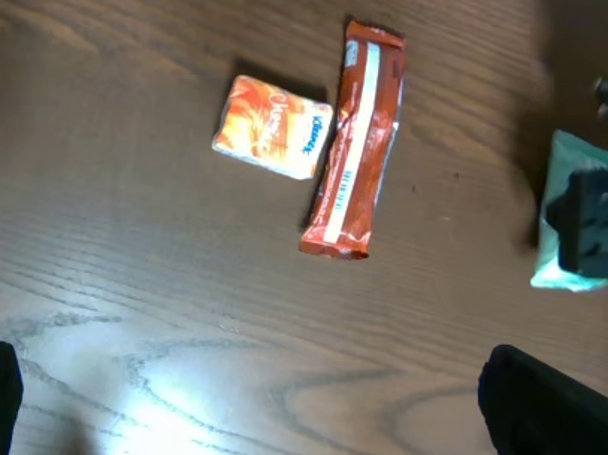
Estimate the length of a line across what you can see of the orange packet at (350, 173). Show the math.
Real size ≈ 17.1 cm
Edge pixels: (333, 255), (382, 31)
Size in pixels = sqrt((382 - 333)^2 + (255 - 31)^2) = 229 px
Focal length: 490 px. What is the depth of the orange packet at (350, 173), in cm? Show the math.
Distance from the camera = focal length * real size / size in pixels = 490 * 17.1 / 229 = 36.6 cm
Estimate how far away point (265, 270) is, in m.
0.37
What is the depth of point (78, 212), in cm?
34.9
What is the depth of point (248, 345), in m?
0.37
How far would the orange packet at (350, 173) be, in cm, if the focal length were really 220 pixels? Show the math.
Distance from the camera = focal length * real size / size in pixels = 220 * 17.1 / 229 = 16.4 cm
